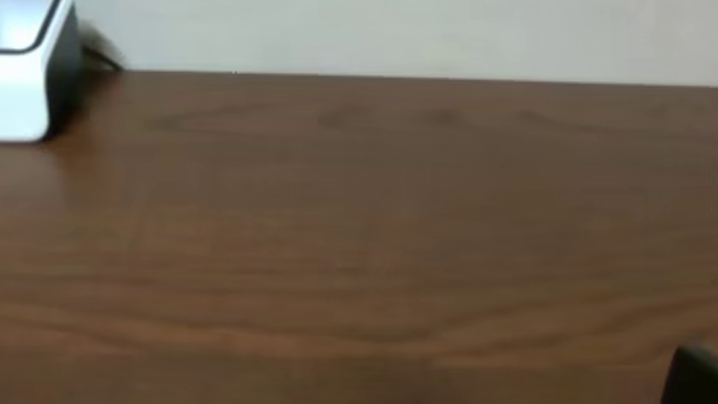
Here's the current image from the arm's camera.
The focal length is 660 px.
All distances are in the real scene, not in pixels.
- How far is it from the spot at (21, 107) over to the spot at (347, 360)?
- That's roughly 307 mm.
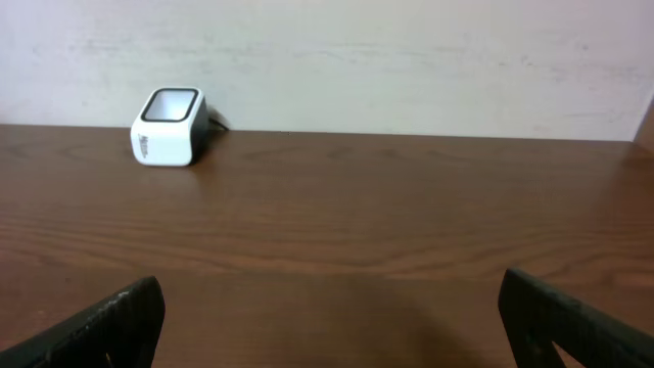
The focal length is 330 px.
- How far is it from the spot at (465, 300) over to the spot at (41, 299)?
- That's roughly 376 mm.
